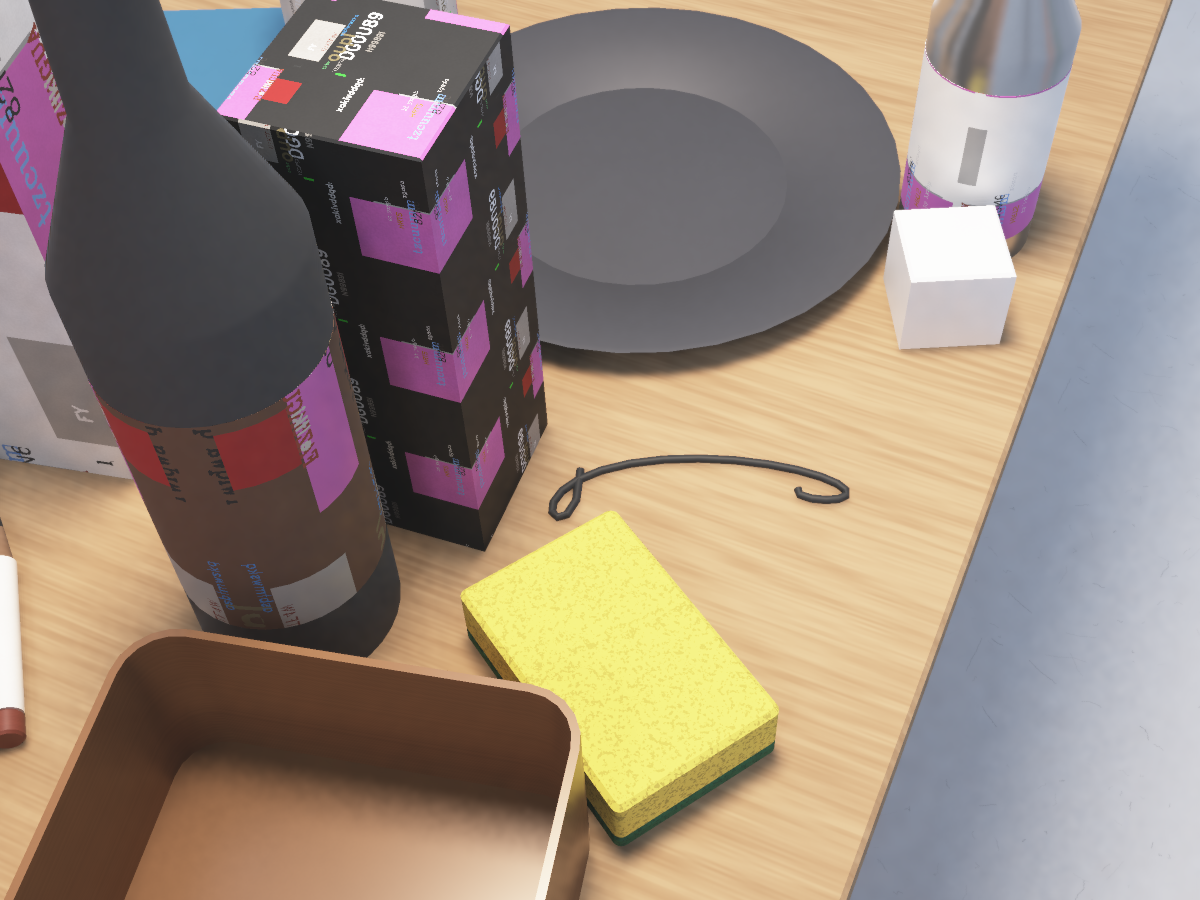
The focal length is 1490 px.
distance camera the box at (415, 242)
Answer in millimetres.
Approximately 458 millimeters

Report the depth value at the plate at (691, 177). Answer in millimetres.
Approximately 711 millimeters

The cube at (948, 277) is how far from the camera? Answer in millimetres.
Approximately 610 millimeters

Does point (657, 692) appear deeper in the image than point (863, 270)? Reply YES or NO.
NO

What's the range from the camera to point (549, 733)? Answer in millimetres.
Approximately 478 millimeters

